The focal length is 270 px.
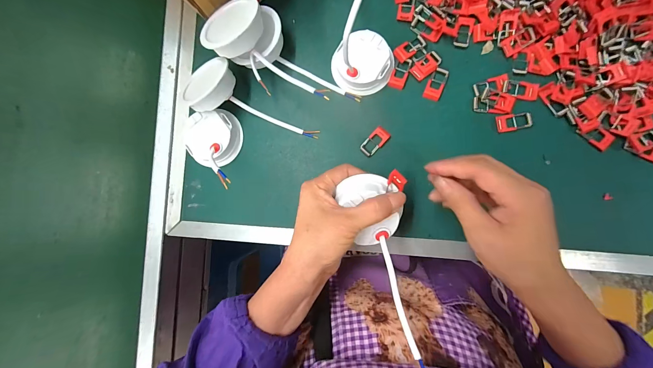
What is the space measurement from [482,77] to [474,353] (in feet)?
0.949

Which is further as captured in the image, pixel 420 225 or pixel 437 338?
pixel 420 225

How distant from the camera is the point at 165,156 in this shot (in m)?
0.354

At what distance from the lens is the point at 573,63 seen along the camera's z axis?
0.957 feet

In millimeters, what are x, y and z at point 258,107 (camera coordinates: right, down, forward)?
(-84, -95, 339)

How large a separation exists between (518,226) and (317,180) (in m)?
0.163

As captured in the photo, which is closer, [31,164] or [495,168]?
[495,168]

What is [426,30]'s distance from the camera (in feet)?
1.044

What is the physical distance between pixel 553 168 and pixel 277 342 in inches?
13.24

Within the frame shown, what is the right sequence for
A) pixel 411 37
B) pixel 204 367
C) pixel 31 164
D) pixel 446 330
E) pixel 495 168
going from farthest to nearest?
pixel 31 164 → pixel 411 37 → pixel 446 330 → pixel 204 367 → pixel 495 168

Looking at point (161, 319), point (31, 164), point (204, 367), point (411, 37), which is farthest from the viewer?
point (31, 164)

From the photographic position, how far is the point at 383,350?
26.5 cm

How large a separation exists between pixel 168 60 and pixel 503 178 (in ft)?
1.323

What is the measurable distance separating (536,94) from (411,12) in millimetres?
167

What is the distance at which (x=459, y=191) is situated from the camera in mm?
234

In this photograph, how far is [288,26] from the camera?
0.342m

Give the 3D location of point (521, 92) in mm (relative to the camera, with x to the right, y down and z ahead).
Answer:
(215, -101, 303)

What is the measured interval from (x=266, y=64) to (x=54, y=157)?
1.170 ft

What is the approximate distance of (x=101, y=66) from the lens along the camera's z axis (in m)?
0.447

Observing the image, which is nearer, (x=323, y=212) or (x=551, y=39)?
(x=323, y=212)

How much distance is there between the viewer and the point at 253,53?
0.989 ft

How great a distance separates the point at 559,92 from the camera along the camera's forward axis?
0.968ft

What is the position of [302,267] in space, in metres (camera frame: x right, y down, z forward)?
(-0.021, 0.072, 0.235)
